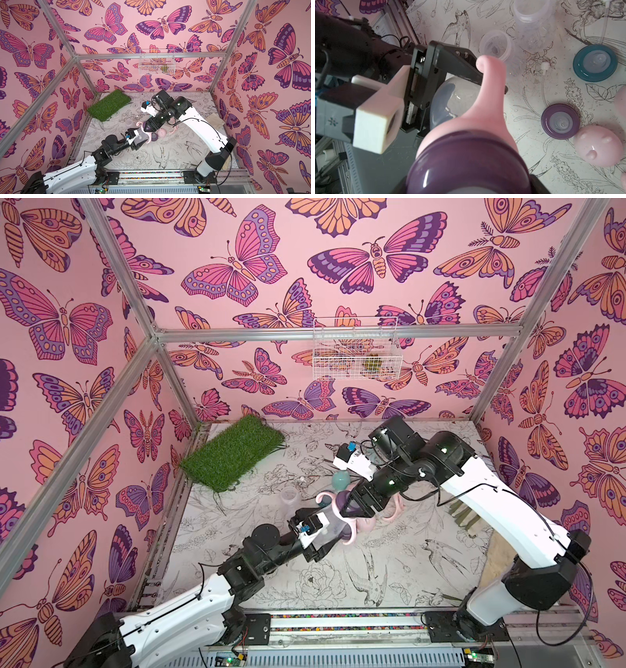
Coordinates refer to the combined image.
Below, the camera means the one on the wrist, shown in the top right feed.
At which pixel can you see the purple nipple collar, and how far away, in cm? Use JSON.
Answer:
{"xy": [466, 163], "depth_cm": 6.8}

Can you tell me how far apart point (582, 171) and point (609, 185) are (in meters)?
0.044

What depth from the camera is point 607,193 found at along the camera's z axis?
11.56 inches

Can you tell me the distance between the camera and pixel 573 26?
335 mm

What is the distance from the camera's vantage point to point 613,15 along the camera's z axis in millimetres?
308

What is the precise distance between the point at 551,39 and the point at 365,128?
0.378 meters

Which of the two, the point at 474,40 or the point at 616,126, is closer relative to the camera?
the point at 616,126

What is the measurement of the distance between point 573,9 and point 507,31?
0.141 metres

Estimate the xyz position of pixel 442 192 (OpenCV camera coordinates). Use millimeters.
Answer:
(-12, 39, 69)

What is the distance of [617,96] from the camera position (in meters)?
0.291

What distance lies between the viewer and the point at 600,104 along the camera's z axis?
307mm

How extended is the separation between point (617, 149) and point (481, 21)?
0.383 m

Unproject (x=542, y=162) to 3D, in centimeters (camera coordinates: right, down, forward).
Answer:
(15.6, 13.1, 34.1)

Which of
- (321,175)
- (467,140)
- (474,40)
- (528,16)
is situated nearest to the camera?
(467,140)

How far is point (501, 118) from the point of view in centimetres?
9.5

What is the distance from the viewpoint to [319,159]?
73.9 centimetres

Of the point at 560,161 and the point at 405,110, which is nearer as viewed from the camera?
the point at 405,110

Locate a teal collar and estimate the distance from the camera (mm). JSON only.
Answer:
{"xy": [594, 63], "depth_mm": 283}

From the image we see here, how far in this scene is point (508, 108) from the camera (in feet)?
1.246
